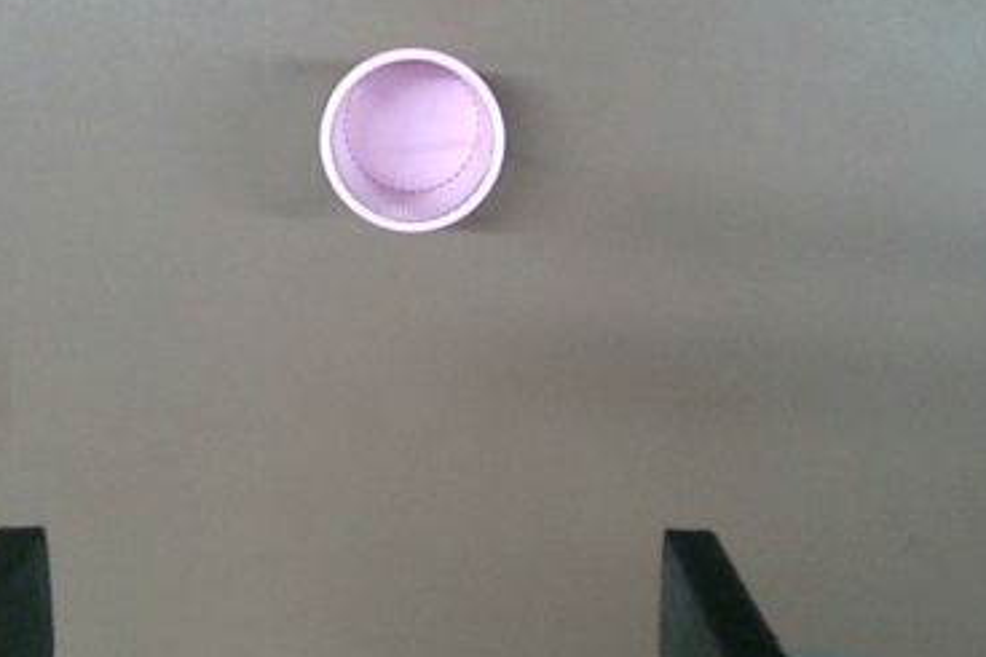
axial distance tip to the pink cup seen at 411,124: 44.3 centimetres
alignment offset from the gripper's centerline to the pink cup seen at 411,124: right 0.3 centimetres and up 6.9 centimetres
